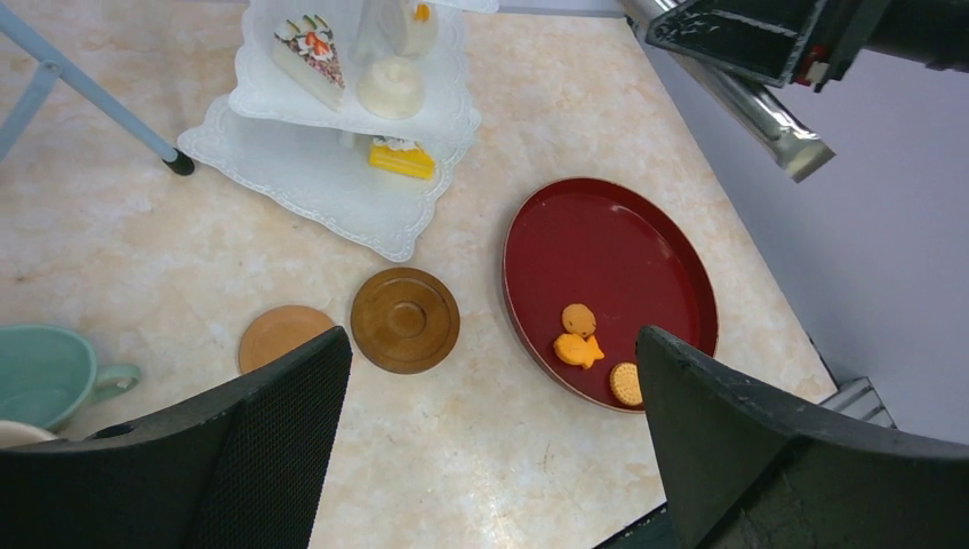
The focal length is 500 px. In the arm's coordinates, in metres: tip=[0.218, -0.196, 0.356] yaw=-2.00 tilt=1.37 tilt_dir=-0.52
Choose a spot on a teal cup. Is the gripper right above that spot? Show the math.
Teal cup: pixel (55, 380)
Where the gripper would land: (346, 464)
Gap right in the image: about -0.221 m
Gap up in the image: about 0.047 m
Image right, in the arm's axes = (cos(yaw), sin(yaw)) = (cos(-2.00), sin(-2.00)) = (-0.416, -0.909)
Image up, in the arm's axes = (-sin(yaw), cos(yaw)) = (0.909, -0.416)
Move = gap right * image right + gap up * image up = -0.221 * (-0.416, -0.909) + 0.047 * (0.909, -0.416) = (0.135, 0.181) m
Target = tip + move = (0.218, -0.196) + (0.135, 0.181) = (0.353, -0.015) m
Distance to move = sqrt(0.135^2 + 0.181^2) = 0.226 m
Lined up (within 0.02 m)? 0.226 >= 0.02, so no
